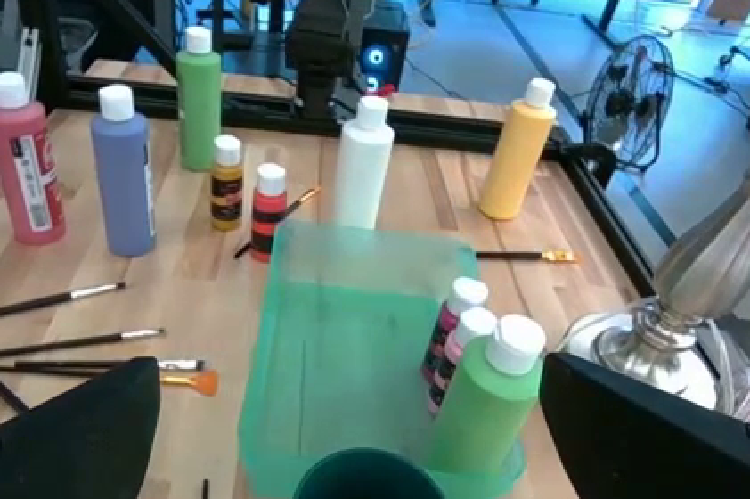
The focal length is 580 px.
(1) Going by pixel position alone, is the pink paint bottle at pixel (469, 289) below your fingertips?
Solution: no
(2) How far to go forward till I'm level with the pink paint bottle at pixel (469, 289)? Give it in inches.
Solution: 12.1 inches
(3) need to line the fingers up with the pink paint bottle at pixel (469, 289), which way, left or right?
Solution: right
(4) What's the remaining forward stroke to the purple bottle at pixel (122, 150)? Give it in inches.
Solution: 16.1 inches
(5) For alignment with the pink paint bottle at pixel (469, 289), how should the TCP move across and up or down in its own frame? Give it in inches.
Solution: right: 4.3 inches / down: 3.9 inches
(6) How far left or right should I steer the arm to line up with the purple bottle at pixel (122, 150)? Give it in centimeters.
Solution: left: 17.4 centimeters
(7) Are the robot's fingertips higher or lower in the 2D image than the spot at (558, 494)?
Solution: higher
